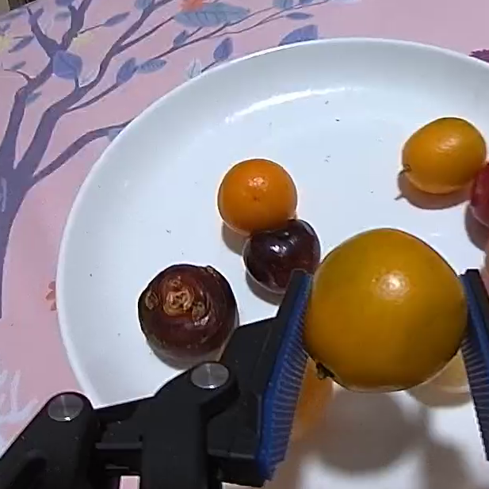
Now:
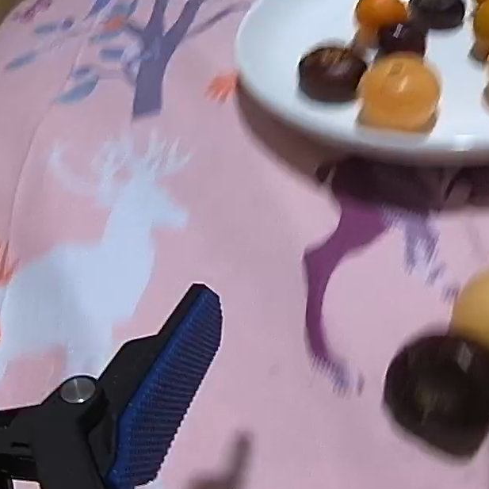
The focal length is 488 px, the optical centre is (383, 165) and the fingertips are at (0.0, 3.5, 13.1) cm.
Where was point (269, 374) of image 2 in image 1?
out of view
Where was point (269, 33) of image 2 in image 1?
[109, 218]
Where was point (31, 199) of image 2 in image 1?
out of view
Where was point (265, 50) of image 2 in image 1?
[99, 251]
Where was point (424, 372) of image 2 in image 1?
out of view
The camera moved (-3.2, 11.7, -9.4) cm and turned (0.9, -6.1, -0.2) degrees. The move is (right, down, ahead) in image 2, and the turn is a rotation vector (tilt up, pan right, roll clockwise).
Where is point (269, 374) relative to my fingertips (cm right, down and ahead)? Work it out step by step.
In image 1: out of view, so can't triangulate
Estimated depth ≈ 17.6 cm
Right of the camera ≈ -4.5 cm
Down from the camera ≈ 8.2 cm
From the fingertips = (right, down, depth) − fingertips = (-4.5, 8.2, 17.6) − (0.0, 3.5, 13.1) = (-4.5, 4.7, 4.5) cm
Between the fingers? no
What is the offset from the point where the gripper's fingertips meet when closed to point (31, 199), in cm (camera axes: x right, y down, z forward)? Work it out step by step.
In image 1: out of view, so can't triangulate
Estimated depth ≈ 24.0 cm
Right of the camera ≈ -21.4 cm
Down from the camera ≈ 2.1 cm
From the fingertips = (right, down, depth) − fingertips = (-21.4, 2.1, 24.0) − (0.0, 3.5, 13.1) = (-21.4, -1.4, 10.9) cm
Between the fingers? no
